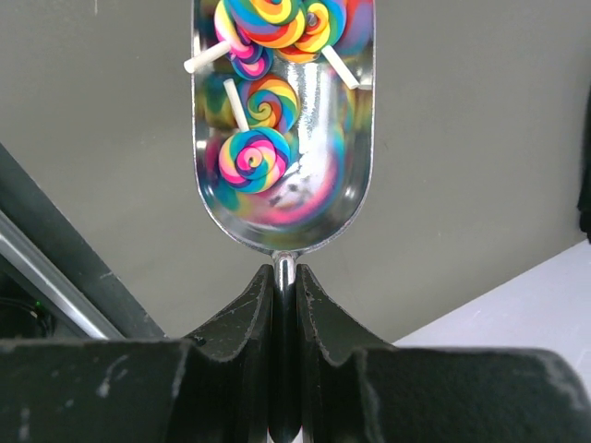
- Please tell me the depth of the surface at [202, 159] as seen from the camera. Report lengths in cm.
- approx. 12.1 centimeters
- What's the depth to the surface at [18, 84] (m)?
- approx. 0.210 meters
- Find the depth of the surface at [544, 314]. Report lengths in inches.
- approx. 17.7 inches
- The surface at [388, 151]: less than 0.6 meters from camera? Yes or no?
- yes
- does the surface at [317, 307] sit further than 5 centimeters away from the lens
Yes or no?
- yes
